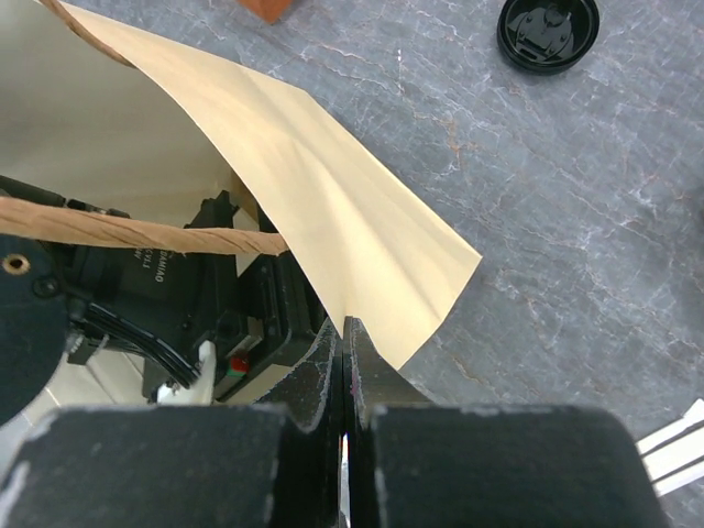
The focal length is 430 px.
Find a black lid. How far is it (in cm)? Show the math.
Location: (543, 35)
Endpoints: (497, 37), (595, 37)
Apparent size = 595 - 497 = 98 px
True size ≈ 8.7 cm
Depth = focal length × true size / apparent size = 430 × 8.7 / 98 = 38.2 cm
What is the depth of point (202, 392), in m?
0.169
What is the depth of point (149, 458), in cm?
3.2
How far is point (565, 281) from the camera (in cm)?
40.0
